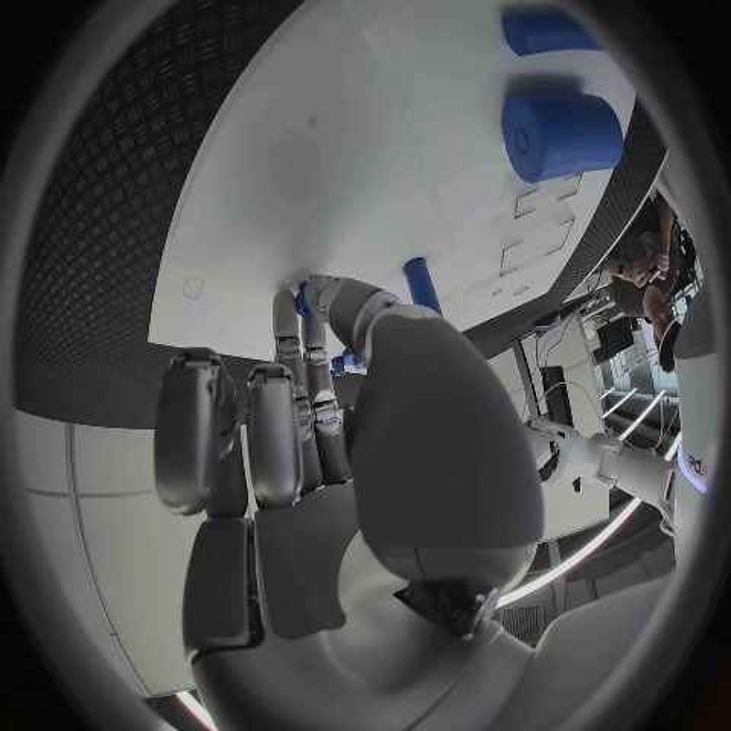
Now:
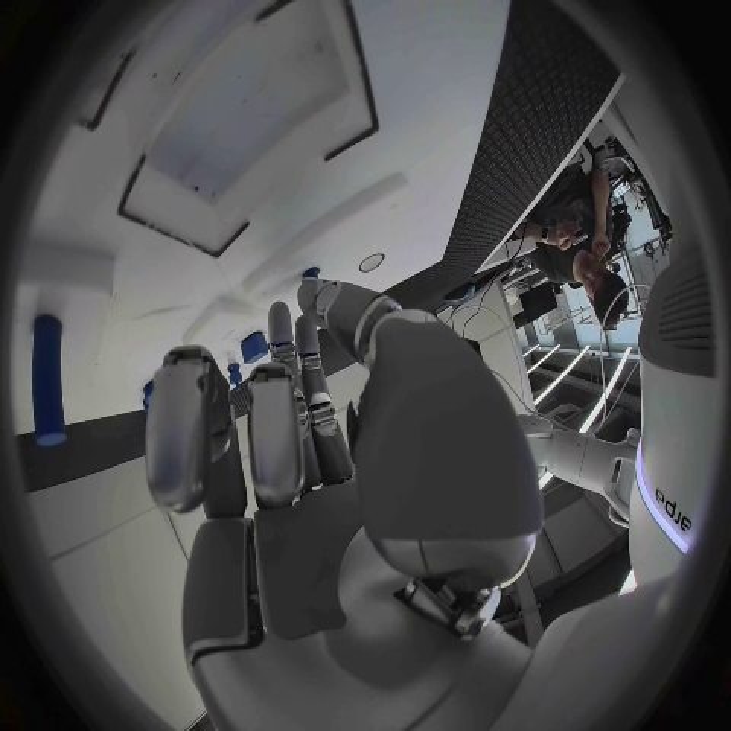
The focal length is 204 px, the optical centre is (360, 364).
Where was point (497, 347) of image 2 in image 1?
[578, 379]
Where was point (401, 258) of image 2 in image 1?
[530, 289]
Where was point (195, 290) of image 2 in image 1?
[453, 284]
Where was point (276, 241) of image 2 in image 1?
[497, 272]
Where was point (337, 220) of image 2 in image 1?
[521, 267]
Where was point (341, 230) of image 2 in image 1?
[519, 272]
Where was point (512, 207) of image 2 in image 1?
[594, 257]
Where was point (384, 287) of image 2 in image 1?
[511, 307]
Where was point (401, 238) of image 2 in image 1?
[535, 278]
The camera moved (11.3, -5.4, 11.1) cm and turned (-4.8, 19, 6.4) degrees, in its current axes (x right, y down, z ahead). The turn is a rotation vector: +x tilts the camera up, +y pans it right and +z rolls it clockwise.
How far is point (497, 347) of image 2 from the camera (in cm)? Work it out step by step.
Same point in image 1: (578, 379)
Lens distortion: too large to triangulate
Depth by eye ≈ 124.2 cm
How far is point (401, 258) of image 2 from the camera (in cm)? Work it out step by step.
Same point in image 1: (530, 289)
Lens distortion: too large to triangulate
Depth by eye ≈ 18.3 cm
